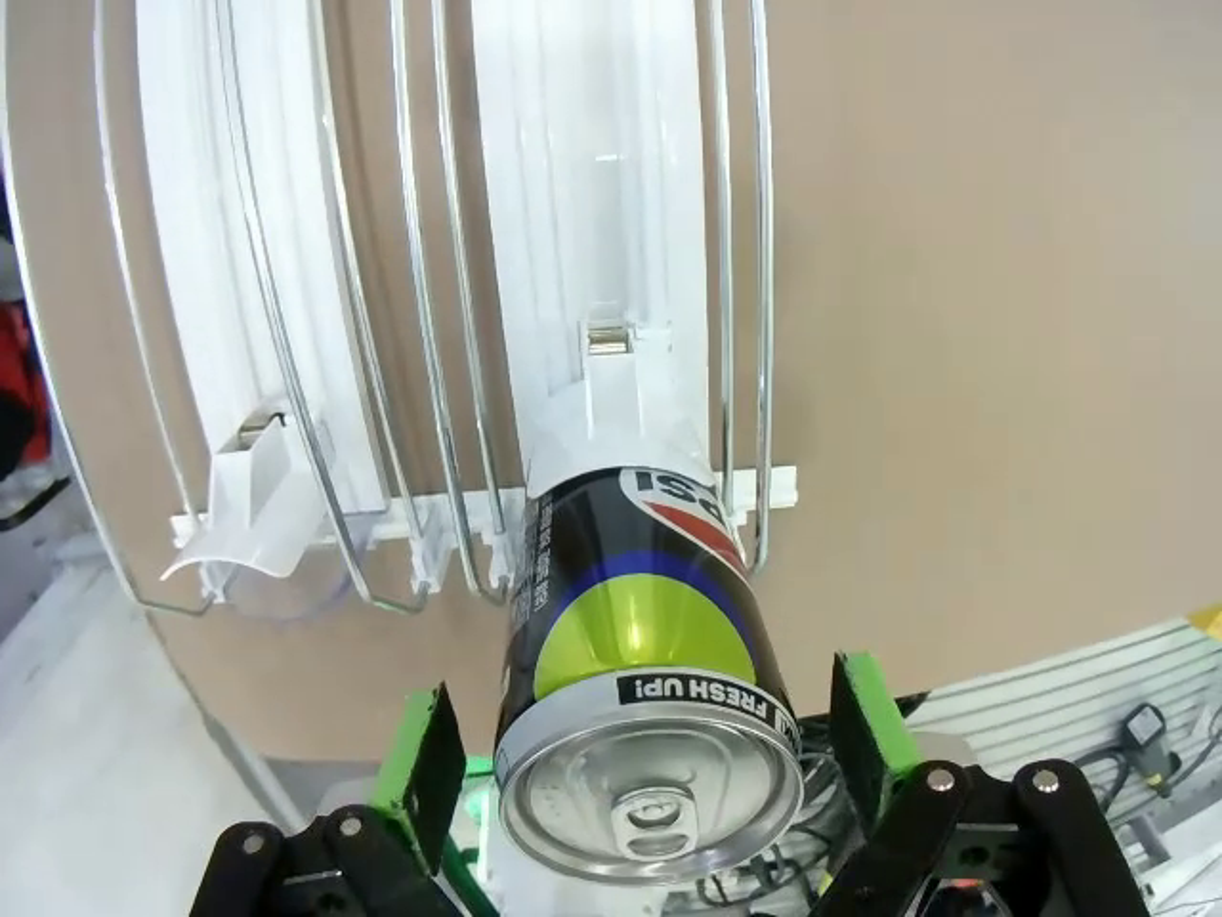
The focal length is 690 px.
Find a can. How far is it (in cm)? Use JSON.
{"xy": [646, 730], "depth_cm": 10.7}
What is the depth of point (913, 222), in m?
0.207
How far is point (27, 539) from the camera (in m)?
1.250
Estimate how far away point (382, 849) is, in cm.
9.4
